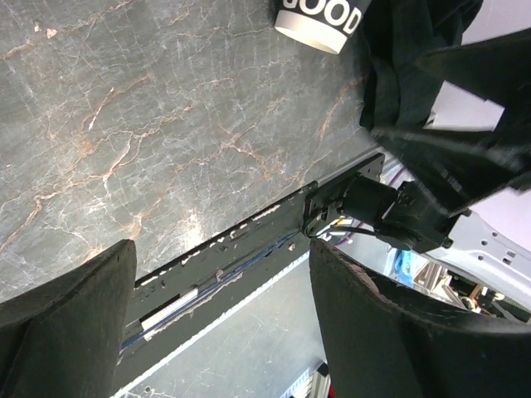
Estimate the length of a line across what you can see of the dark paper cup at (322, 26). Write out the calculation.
Actual size ≈ 6.8 cm
Opposite edges: (275, 26), (357, 26)
Size in the image = 357 - 275 = 82 px
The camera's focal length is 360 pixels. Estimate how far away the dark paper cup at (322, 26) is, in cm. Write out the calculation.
Distance from the camera = focal length × actual size / size in the image = 360 × 6.8 / 82 = 29.9 cm
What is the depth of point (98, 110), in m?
0.242
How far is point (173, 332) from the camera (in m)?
0.387
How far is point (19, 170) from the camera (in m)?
0.223
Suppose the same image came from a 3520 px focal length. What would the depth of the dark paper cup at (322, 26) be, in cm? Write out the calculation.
Distance from the camera = focal length × actual size / size in the image = 3520 × 6.8 / 82 = 291.9 cm
